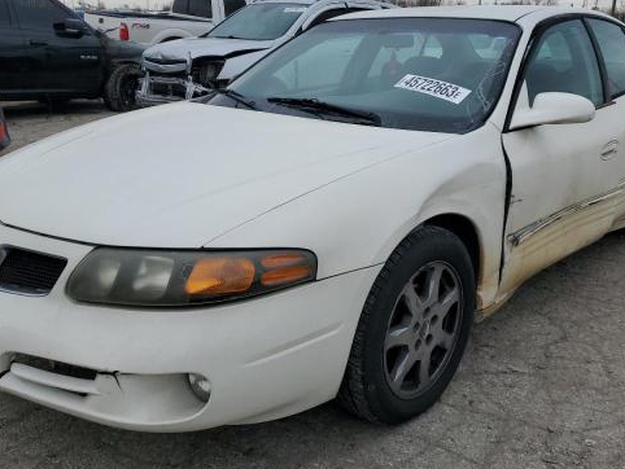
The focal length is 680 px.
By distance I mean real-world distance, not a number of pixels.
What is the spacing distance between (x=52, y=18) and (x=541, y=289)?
746 cm

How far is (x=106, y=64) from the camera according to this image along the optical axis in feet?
31.1

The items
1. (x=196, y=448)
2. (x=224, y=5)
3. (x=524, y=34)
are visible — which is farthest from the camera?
(x=224, y=5)

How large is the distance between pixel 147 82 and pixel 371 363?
268 inches

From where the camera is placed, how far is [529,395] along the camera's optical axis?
107 inches

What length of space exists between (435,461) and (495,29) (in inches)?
75.4

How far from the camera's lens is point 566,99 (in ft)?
8.94

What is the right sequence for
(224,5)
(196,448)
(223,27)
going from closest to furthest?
(196,448)
(223,27)
(224,5)

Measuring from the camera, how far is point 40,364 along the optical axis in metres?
1.99

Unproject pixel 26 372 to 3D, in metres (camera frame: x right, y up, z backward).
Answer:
(-0.83, -0.40, -1.98)

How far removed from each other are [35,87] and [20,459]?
7.49 m

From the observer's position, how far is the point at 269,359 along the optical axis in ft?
6.29

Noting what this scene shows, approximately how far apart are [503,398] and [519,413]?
12 centimetres

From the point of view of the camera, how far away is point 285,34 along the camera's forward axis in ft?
27.5

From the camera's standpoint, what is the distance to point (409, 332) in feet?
7.76

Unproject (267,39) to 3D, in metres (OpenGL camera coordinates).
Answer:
(-0.55, 2.40, -8.31)

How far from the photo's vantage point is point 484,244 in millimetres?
2630

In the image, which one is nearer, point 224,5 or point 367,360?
point 367,360

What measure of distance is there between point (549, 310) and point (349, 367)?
1.70m

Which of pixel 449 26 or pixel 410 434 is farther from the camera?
pixel 449 26

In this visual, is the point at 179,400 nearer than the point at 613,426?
Yes

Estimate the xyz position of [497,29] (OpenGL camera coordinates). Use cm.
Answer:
(84, 94, -308)

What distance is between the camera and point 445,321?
2.59 metres
